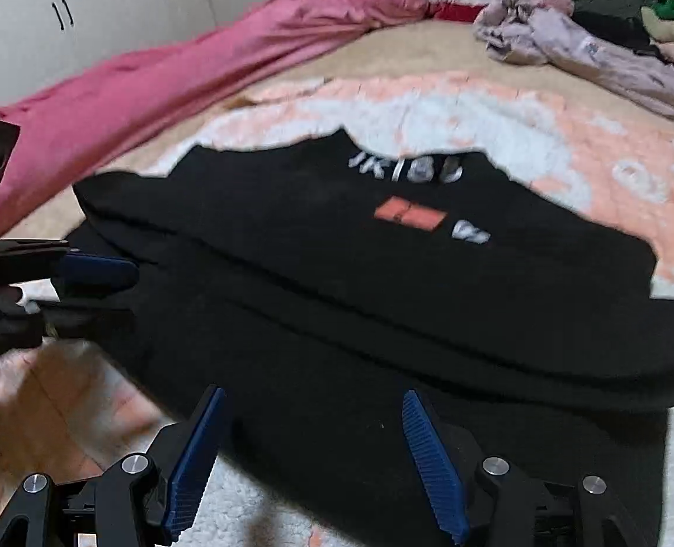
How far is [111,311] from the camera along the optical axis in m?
0.140

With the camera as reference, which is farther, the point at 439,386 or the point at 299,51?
the point at 299,51

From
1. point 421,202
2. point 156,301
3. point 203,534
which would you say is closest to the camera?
point 203,534

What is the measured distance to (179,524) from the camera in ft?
0.188

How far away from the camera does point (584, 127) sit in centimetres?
34.3

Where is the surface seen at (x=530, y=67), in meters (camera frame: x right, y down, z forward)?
(0.397, -0.427, 0.571)

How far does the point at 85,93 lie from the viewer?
22.73 inches

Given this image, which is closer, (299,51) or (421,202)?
(421,202)

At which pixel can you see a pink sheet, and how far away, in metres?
[176, 77], 0.604 metres

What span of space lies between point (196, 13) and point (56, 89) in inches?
80.52

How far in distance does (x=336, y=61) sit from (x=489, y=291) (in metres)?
0.767

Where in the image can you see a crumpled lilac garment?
[583, 46]

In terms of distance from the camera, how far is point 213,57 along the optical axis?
0.643m

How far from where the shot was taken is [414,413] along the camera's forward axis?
0.106 meters

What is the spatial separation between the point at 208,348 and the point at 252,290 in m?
0.041

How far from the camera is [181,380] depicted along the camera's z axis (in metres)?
0.167

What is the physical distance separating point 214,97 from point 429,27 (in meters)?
0.902

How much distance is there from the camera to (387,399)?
0.143 meters

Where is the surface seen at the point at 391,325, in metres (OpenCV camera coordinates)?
(0.026, 0.024, 0.165)
